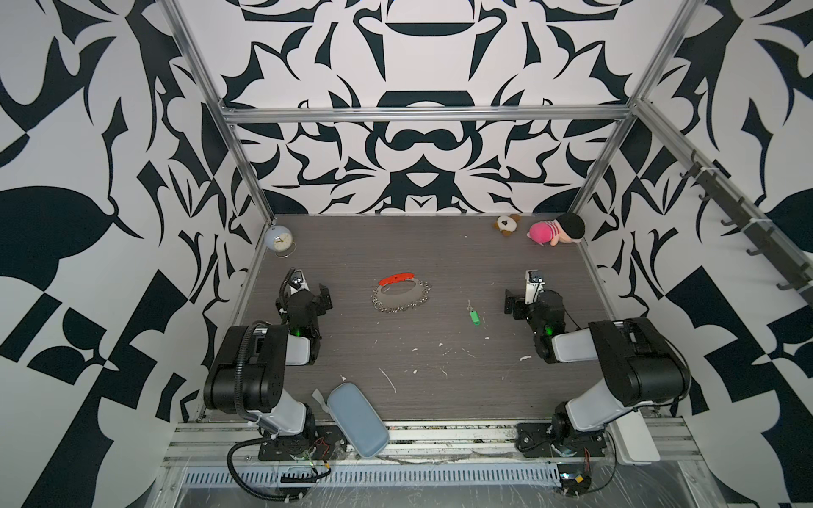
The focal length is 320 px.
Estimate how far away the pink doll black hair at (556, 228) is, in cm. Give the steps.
Actual size ≈ 19.7 cm
Opposite edges: (527, 231), (586, 226)
Apparent size = √((586 - 527)² + (231 - 226)²) = 59 px
Depth = focal length · actual size / apparent size = 320 · 19.7 / 59 = 106.8 cm
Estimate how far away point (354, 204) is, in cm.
125.1
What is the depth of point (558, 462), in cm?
73.9
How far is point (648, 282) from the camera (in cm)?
90.2
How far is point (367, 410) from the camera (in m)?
0.770
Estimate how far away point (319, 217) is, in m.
1.271
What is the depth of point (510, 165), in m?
1.123
